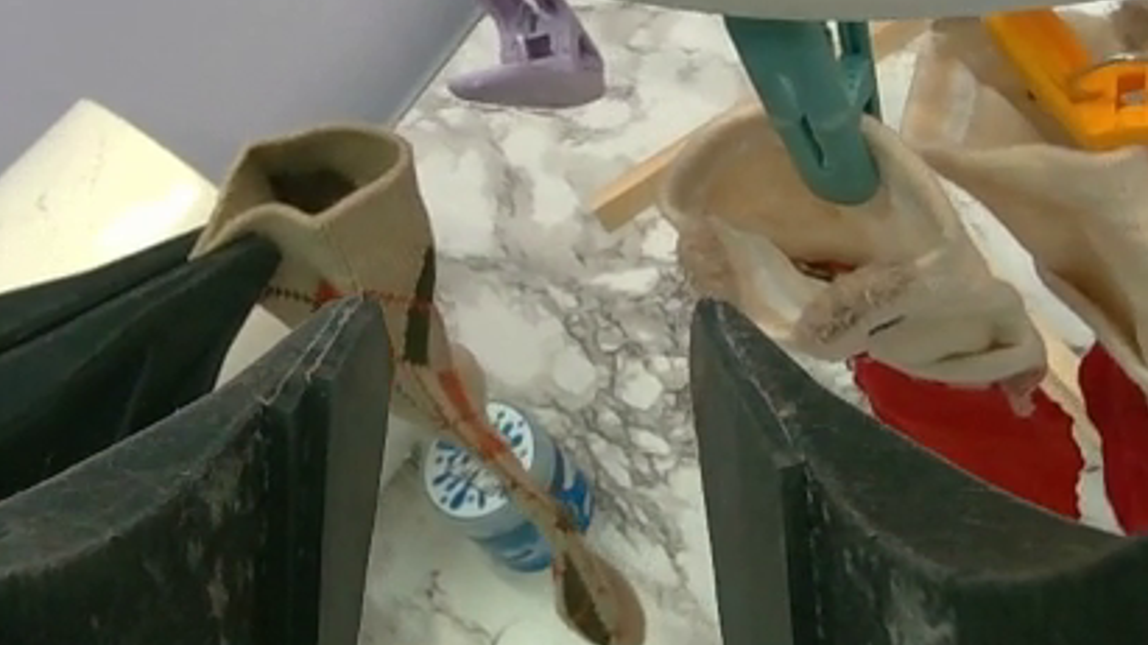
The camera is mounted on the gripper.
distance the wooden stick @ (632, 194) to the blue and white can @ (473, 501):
9 in.
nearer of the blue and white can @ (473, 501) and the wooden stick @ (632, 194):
The blue and white can.
